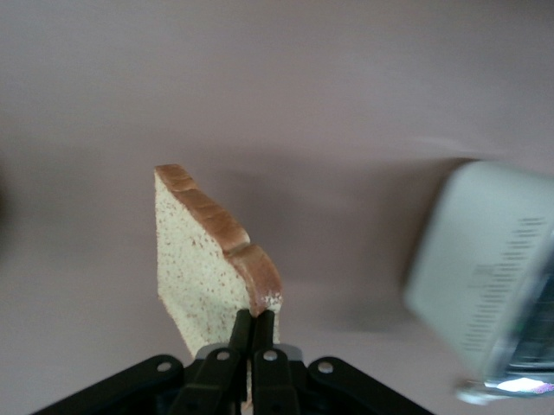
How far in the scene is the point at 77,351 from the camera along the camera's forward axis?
1.399 feet

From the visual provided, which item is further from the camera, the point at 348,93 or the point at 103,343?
the point at 103,343

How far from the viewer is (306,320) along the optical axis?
498mm

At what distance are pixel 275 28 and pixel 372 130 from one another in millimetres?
166

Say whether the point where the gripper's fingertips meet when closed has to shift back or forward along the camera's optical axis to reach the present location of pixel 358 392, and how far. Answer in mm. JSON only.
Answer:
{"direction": "back", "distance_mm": 68}

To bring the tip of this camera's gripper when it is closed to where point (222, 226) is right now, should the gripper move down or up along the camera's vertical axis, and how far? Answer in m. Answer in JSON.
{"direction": "up", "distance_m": 0.051}

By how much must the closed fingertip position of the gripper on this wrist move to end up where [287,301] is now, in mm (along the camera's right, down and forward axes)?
(23, 72, 313)

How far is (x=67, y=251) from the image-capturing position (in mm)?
379

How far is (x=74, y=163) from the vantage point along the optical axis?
350mm

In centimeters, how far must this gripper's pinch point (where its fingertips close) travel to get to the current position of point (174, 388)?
6.2

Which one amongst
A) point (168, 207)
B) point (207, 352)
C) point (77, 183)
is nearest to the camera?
point (207, 352)

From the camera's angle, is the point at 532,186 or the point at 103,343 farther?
the point at 103,343

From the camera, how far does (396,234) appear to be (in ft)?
1.581

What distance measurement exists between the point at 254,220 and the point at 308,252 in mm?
91

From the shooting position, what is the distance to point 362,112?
1.332 ft

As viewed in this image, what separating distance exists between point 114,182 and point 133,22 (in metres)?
0.163

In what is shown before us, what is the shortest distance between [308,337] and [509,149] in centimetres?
40.4

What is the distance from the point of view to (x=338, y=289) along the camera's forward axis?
49.1 centimetres

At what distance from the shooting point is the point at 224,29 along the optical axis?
1.115 feet

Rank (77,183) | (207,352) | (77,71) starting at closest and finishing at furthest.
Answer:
(207,352), (77,71), (77,183)

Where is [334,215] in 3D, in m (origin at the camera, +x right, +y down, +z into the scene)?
(0.073, 0.009, 0.446)

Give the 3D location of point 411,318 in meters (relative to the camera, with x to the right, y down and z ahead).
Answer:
(0.218, 0.181, 0.548)

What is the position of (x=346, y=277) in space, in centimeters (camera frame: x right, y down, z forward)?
(9.8, 9.9, 48.7)

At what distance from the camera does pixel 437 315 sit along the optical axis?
1.414 feet

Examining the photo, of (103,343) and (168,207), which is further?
(103,343)

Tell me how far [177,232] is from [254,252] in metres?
0.055

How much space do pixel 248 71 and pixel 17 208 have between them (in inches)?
11.26
